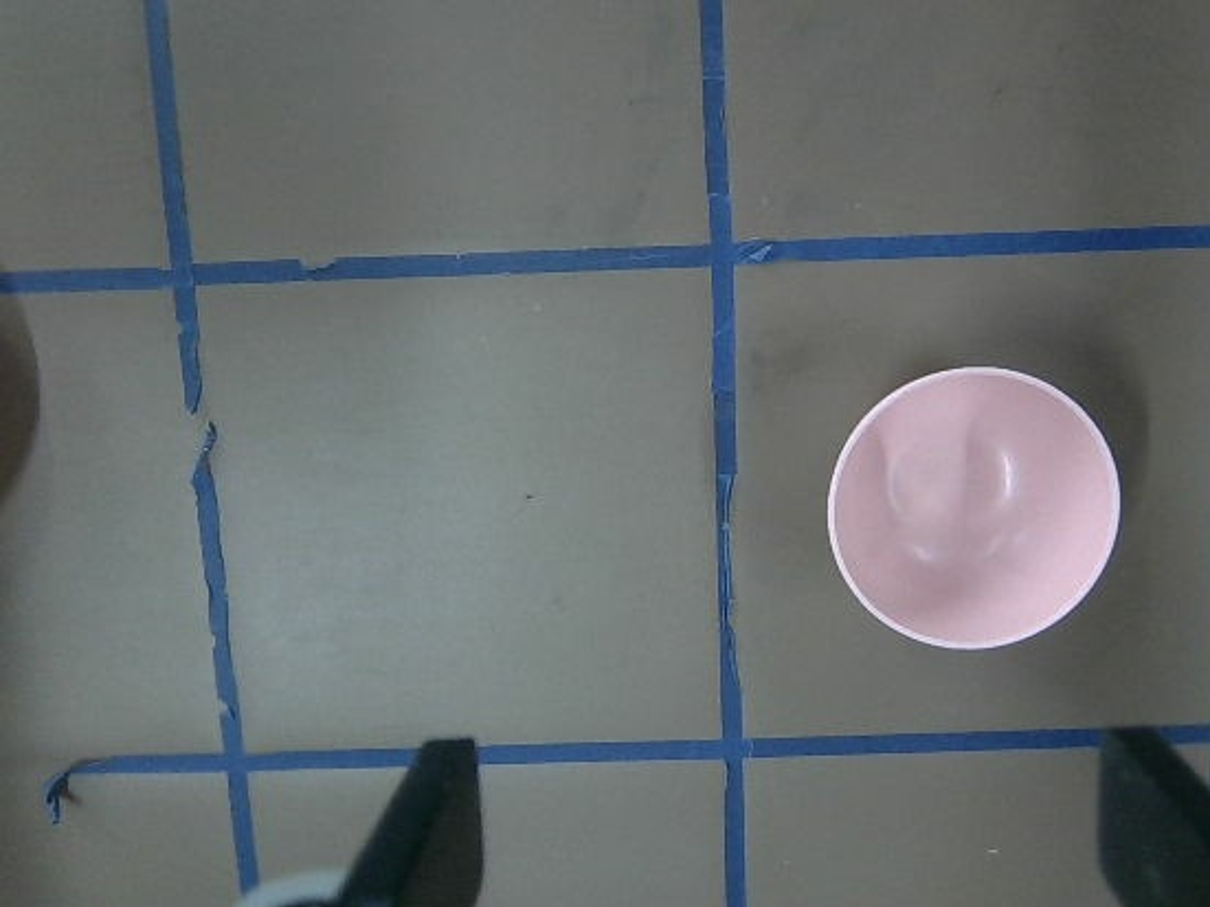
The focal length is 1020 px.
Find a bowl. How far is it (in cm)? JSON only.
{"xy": [971, 506], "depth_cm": 47.0}
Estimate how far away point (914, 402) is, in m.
0.460
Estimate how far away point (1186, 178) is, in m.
0.448
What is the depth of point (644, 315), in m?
0.459
